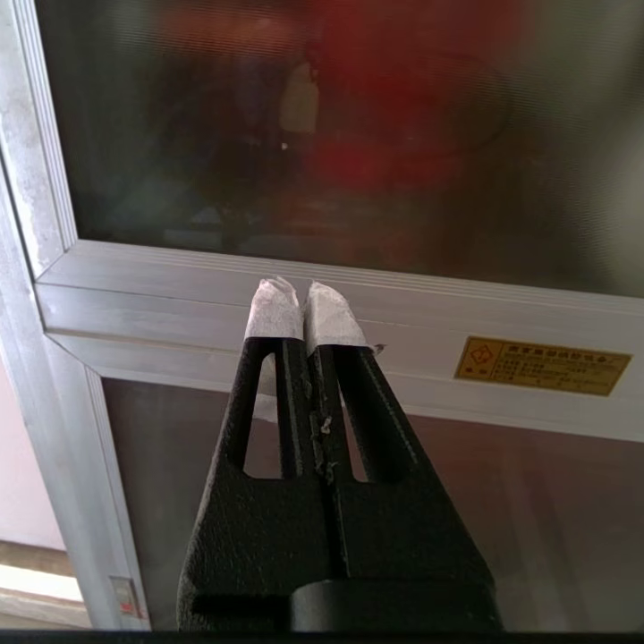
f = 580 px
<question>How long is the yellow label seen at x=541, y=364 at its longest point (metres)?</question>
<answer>0.090 m.</answer>
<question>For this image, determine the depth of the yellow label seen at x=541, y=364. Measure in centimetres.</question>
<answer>32.2 cm.</answer>
